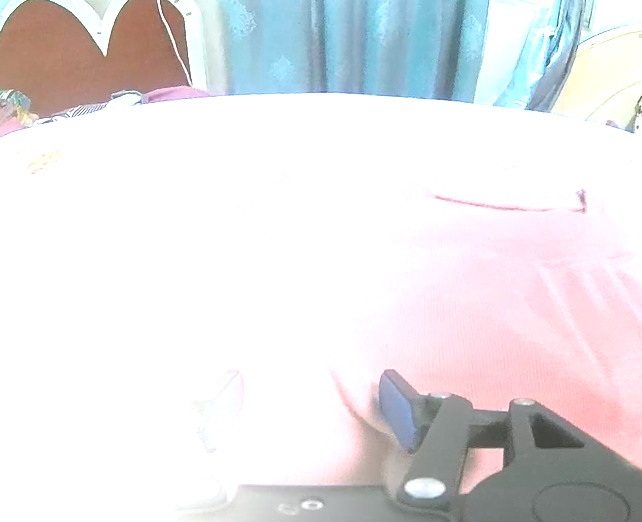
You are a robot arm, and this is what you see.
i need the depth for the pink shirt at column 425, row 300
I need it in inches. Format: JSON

{"result_in": 7.6}

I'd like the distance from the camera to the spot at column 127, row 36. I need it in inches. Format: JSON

{"result_in": 42.1}

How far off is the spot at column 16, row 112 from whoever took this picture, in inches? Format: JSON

{"result_in": 41.7}

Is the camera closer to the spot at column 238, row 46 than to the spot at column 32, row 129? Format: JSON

{"result": false}

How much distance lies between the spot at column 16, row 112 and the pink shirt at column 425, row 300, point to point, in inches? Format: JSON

{"result_in": 64.0}

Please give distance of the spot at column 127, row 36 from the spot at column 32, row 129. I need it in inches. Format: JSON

{"result_in": 34.7}

